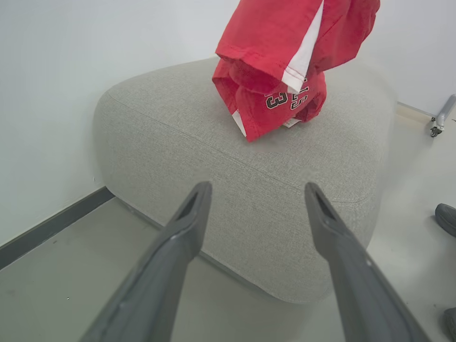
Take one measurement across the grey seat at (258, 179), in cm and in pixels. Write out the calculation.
Actual span ≈ 54.0 cm
Edge pixels: (103, 177), (382, 182)
Apparent span = sqrt((382 - 103)^2 + (182 - 177)^2) = 279 px
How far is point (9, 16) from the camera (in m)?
0.310
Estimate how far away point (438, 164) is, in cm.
107.8
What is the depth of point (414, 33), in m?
1.197
